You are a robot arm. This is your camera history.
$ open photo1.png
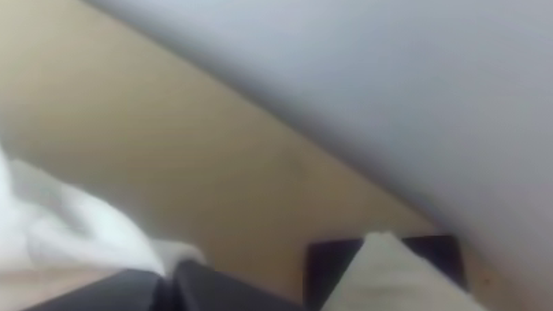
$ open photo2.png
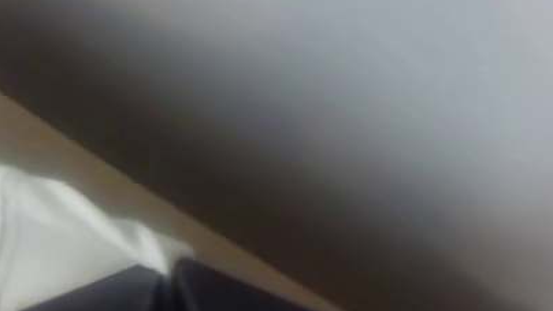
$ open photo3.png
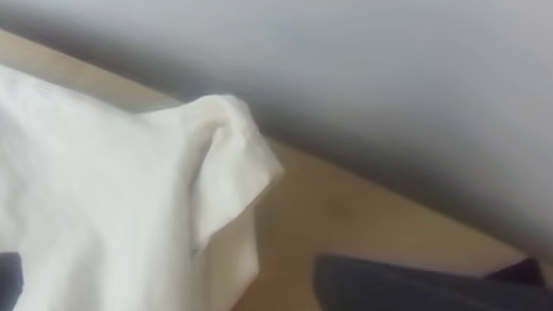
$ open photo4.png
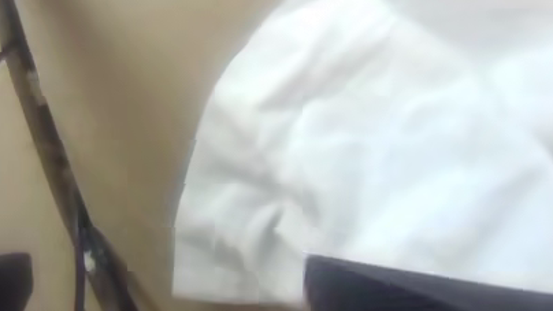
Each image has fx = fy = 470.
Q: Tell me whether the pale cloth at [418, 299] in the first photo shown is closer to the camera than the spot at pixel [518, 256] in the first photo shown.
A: Yes
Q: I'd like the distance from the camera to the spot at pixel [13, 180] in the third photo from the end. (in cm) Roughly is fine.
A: 16
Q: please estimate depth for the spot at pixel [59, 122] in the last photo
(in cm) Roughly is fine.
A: 22
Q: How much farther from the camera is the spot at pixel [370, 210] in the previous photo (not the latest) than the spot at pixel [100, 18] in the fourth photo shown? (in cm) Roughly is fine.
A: 23
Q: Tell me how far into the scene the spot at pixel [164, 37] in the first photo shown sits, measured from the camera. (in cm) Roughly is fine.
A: 67
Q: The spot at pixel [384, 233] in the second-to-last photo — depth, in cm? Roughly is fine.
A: 42
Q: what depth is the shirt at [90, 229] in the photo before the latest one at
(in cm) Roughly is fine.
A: 33
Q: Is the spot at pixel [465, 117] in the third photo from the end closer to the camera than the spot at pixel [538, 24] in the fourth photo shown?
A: No
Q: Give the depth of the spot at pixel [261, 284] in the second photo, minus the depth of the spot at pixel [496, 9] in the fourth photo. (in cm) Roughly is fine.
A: 5
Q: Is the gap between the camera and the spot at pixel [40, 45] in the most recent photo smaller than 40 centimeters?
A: Yes
